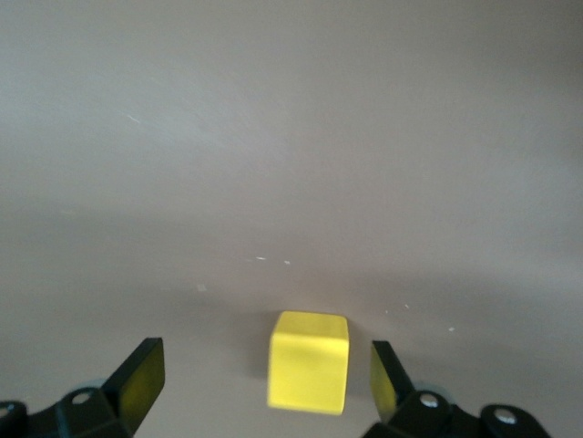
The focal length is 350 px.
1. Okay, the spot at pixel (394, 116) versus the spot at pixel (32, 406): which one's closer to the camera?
spot at pixel (394, 116)
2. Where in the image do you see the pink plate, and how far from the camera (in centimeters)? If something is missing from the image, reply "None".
None
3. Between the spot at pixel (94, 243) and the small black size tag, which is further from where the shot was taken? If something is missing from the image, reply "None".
None
